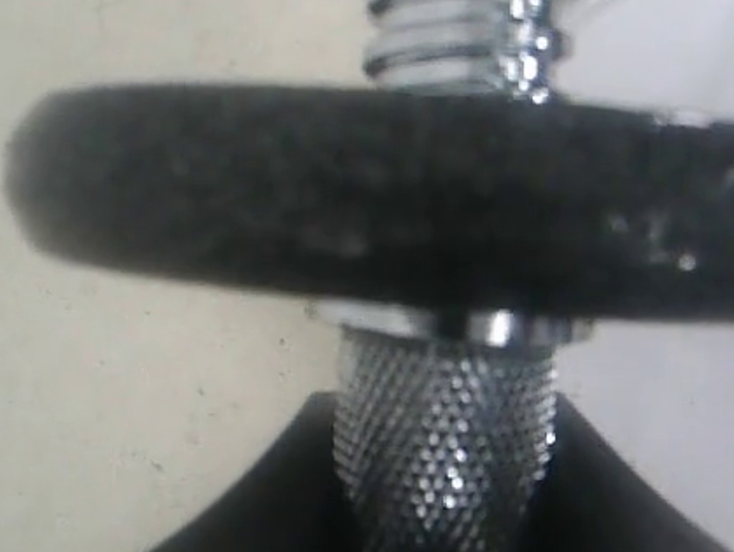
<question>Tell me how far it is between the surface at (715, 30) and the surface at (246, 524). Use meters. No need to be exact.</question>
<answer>around 0.28m</answer>
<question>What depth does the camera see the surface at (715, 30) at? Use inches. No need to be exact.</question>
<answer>around 12in</answer>
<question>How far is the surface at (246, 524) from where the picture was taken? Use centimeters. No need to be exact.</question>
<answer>around 8cm</answer>
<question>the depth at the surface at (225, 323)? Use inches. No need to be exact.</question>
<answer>around 10in</answer>
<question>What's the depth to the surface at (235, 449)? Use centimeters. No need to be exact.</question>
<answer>around 25cm</answer>
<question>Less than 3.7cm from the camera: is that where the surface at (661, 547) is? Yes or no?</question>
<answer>no</answer>
